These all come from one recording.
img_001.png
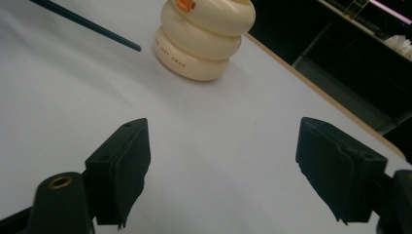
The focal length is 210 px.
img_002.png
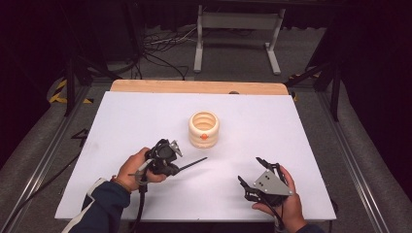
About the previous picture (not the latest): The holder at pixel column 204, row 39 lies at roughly 0.22 m from the camera.
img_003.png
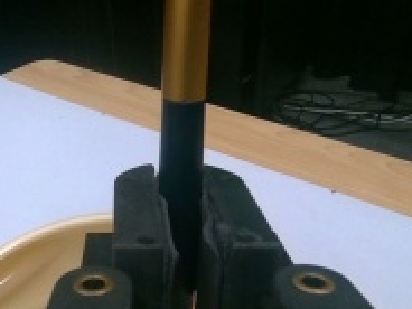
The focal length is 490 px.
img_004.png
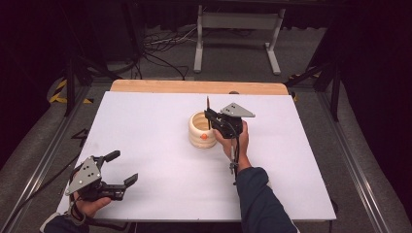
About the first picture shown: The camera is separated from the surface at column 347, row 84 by 1.60 m.
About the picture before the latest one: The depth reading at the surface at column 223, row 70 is 1.61 m.
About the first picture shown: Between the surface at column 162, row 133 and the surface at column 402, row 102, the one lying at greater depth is the surface at column 402, row 102.
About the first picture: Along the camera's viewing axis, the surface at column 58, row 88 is 0.18 m out.
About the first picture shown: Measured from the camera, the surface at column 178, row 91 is 0.24 m away.
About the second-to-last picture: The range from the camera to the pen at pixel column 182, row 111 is 0.09 m.
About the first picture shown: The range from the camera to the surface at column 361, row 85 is 1.56 m.
